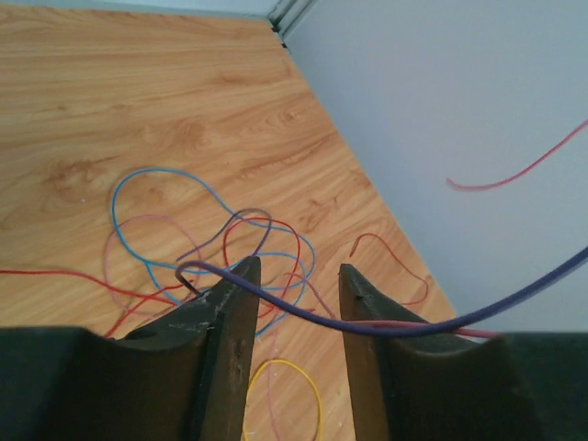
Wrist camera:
Prompt: I'm trying to tell which is farther from the camera, the spot at (298, 345) or the spot at (9, 317). Answer in a sentence.
Response: Seen from the camera, of the spot at (298, 345) and the spot at (9, 317) the further one is the spot at (298, 345).

Prompt: Find the depth of the spot at (187, 267). Answer in a sentence.
Response: The spot at (187, 267) is at a depth of 11.2 inches.

Prompt: Estimate the camera's range to the spot at (422, 141). Answer in a sentence.
Response: From where the picture was taken, the spot at (422, 141) is about 21.3 inches away.

